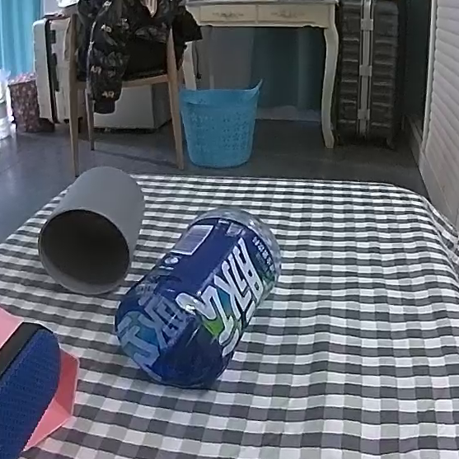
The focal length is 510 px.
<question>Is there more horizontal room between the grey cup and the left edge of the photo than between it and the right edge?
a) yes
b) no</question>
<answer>b)</answer>
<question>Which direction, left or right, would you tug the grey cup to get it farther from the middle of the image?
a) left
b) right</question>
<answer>a)</answer>
